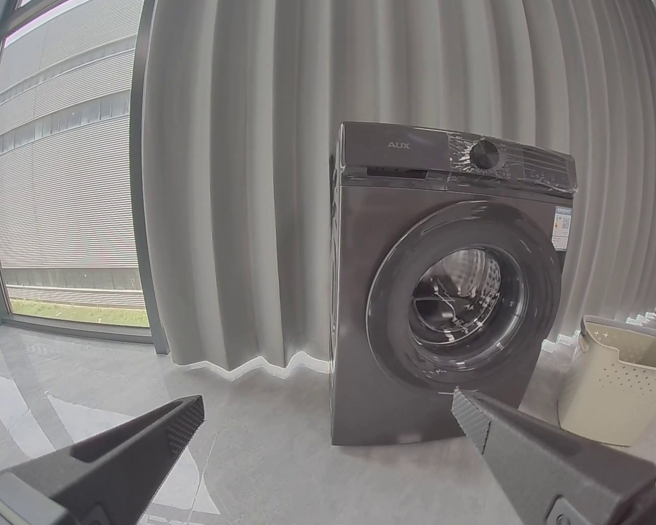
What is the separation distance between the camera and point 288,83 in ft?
2.555

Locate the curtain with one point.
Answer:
(291, 128)

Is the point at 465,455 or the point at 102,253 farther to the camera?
the point at 102,253

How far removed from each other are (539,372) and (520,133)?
1.032 m

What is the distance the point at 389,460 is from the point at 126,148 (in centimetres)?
156.1

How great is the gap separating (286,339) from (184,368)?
46.9cm

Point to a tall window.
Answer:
[55,138]

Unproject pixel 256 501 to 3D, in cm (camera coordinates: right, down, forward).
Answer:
(-17.1, 58.8, 49.9)

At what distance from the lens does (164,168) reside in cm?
80.6

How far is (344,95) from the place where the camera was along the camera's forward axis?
81.9 cm

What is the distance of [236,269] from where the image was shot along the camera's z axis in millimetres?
927

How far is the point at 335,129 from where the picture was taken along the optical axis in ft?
2.698

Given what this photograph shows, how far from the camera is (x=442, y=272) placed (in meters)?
0.616

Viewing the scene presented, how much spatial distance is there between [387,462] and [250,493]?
379mm

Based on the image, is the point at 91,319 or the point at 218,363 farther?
the point at 91,319

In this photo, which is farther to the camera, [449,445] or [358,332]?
[449,445]

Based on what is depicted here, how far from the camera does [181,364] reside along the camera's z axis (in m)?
0.986

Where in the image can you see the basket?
[618, 377]

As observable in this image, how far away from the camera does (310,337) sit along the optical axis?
3.476 ft

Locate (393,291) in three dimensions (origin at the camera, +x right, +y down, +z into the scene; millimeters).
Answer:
(131, 59, 522)

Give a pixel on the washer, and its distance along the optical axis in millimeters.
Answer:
(445,282), 627 millimeters
